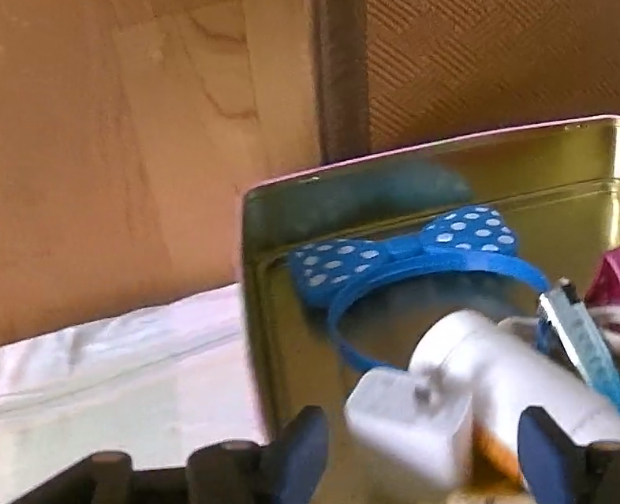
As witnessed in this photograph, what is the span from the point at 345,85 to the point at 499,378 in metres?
0.25

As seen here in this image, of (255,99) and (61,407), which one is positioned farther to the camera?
(255,99)

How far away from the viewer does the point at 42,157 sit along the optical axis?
38.0cm

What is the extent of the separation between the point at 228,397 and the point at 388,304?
116 mm

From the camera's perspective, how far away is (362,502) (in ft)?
0.80

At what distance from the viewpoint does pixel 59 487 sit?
0.09 meters

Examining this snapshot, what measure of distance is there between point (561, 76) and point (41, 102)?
391 mm

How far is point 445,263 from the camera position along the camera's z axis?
37.5 centimetres

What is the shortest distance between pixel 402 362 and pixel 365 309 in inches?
2.06

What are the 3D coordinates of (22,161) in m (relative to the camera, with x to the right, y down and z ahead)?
(-0.204, -0.064, 0.376)

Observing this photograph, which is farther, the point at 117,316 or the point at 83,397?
the point at 117,316

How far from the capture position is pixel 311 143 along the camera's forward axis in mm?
426

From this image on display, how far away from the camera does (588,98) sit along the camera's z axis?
44.8 cm

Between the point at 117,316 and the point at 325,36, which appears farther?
the point at 117,316

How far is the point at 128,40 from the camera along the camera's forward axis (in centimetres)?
36.0

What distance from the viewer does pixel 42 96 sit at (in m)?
0.36

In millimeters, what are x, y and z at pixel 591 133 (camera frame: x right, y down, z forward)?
(216, -96, 415)

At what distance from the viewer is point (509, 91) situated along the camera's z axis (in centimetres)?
42.7

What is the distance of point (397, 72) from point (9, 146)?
27.7 centimetres

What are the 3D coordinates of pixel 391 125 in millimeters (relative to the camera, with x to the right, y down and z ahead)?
(58, -93, 422)

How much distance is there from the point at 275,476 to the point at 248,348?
0.15 metres
